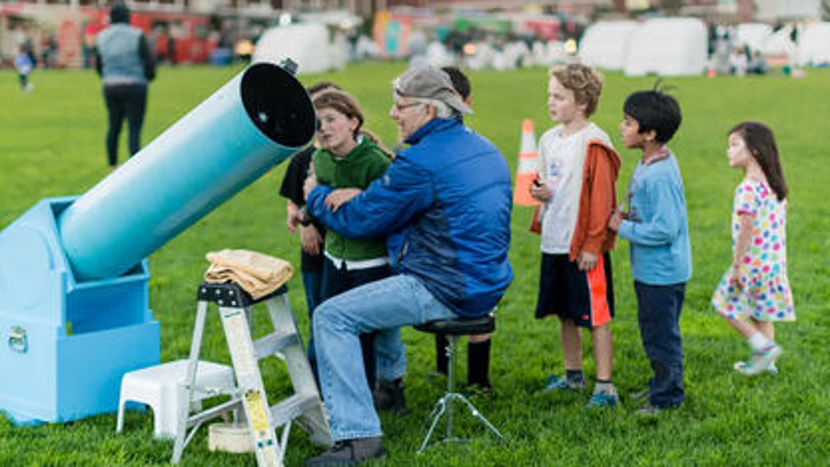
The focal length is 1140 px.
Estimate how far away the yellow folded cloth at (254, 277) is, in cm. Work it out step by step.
Opposite edges: (205, 255), (289, 279)
True span ≈ 37.0 cm
Apparent span = √((289 - 205)² + (279 - 255)²) = 87 px
Depth = focal length · true span / apparent span = 1140 · 37.0 / 87 = 484.8 cm
